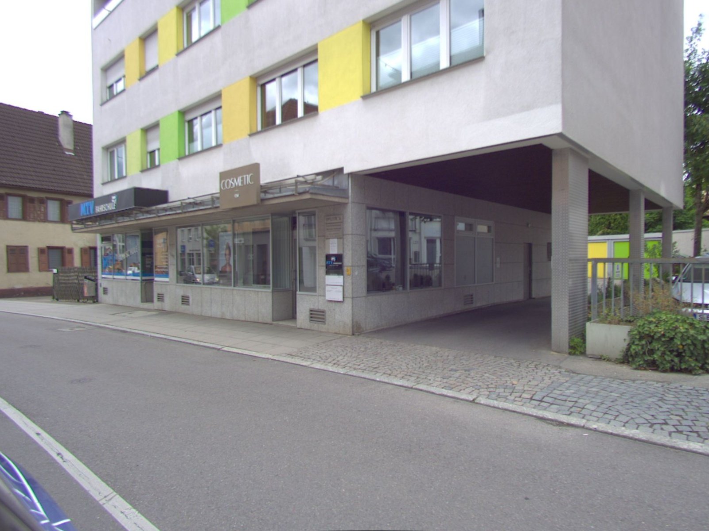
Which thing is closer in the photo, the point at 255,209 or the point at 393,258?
the point at 393,258

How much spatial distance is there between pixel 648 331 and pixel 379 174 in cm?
559

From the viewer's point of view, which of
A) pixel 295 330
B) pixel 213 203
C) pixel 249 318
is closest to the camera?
pixel 295 330

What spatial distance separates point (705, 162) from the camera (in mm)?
16841

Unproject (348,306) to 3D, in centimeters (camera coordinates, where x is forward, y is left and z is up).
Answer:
(873, 11, -80)

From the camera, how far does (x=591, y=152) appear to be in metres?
7.14

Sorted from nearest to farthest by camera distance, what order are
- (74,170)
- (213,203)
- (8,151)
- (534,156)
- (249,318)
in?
(534,156) → (249,318) → (213,203) → (8,151) → (74,170)

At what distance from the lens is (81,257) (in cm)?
2748

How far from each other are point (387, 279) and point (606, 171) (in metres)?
5.03

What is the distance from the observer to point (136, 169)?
1558 cm

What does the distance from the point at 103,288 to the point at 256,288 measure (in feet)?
35.2

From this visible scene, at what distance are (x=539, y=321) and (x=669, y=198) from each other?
702 cm

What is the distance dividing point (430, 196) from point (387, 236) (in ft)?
6.23

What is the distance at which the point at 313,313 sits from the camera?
9544 millimetres

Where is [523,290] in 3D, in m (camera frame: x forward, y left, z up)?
(14.73, -5.72, -0.84)

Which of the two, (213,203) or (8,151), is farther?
(8,151)

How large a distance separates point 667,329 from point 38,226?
29.7 metres

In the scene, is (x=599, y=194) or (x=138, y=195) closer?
(x=599, y=194)

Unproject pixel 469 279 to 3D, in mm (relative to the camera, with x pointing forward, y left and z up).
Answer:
(12101, -3184, -371)

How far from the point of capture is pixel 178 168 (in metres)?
13.5

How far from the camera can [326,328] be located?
30.1 feet

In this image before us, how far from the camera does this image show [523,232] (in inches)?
580

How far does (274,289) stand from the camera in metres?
10.6
